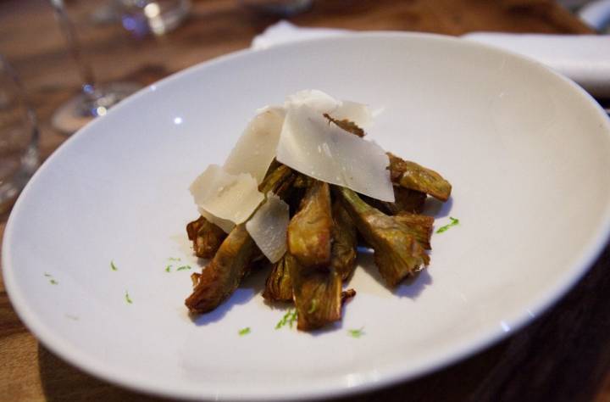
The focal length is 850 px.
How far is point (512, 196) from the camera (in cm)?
39.1
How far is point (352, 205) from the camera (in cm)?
38.8
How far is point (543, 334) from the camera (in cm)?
35.3
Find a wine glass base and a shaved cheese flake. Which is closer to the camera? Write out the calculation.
Wine glass base: at (90, 107), depth ≈ 59.6 cm
Shaved cheese flake: at (333, 154), depth ≈ 39.3 cm
Depths: 39.3 < 59.6
Closer: shaved cheese flake
